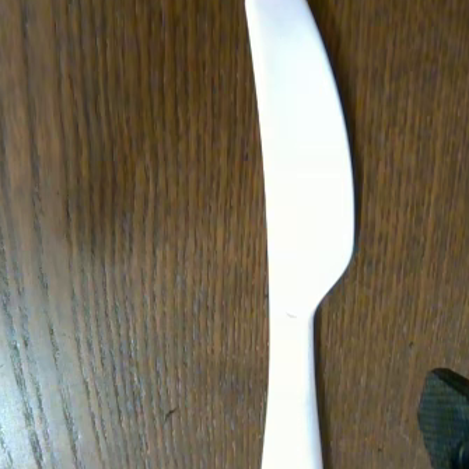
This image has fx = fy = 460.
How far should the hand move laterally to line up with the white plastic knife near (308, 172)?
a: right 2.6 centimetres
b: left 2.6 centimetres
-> a
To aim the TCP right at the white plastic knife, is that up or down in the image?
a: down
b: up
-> b
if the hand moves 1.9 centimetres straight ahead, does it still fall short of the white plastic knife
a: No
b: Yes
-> b
